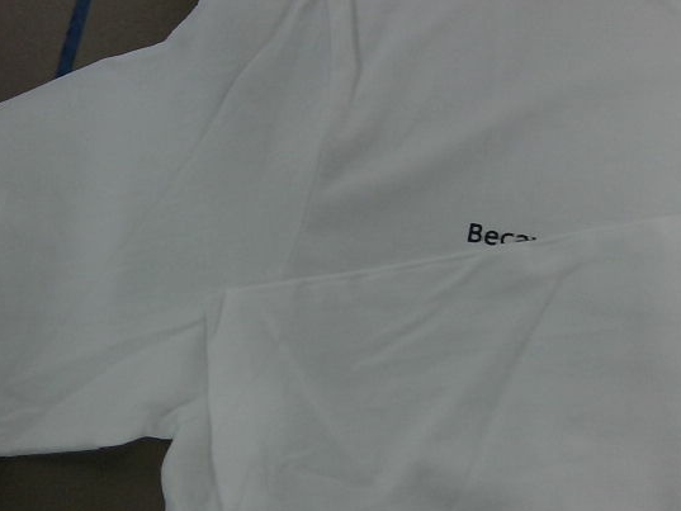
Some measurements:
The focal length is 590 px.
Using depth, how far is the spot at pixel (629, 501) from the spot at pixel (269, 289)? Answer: 16.9 cm
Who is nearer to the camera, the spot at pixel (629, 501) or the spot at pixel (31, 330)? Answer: The spot at pixel (629, 501)
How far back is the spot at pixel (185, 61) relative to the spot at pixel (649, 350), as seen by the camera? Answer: 7.6 cm
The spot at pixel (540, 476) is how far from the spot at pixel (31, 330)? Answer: 25.2 cm
